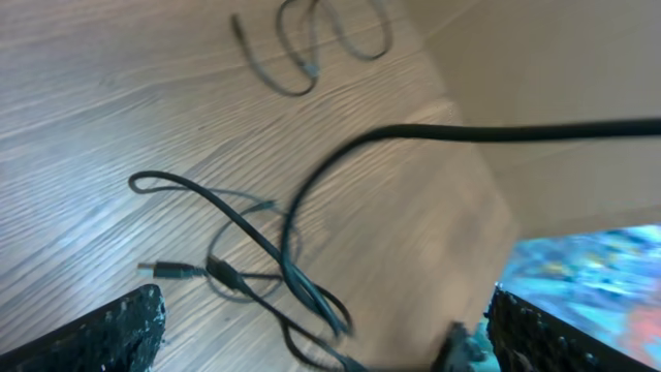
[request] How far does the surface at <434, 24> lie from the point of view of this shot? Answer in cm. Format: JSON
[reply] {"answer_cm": 79.7}
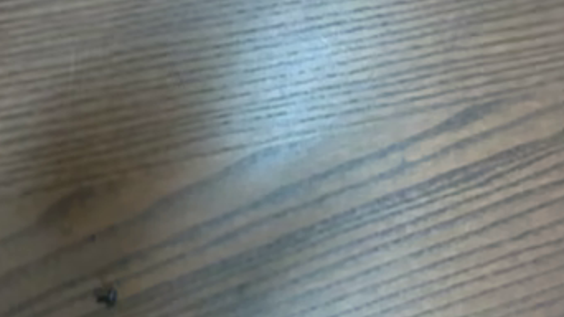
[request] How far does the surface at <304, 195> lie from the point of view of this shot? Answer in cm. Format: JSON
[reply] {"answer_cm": 24.5}
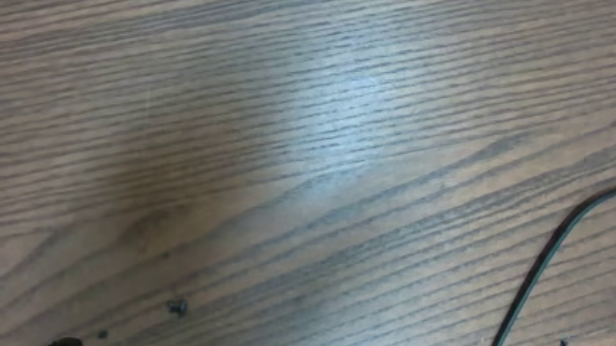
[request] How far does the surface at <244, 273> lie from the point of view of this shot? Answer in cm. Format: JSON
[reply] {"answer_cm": 24.2}
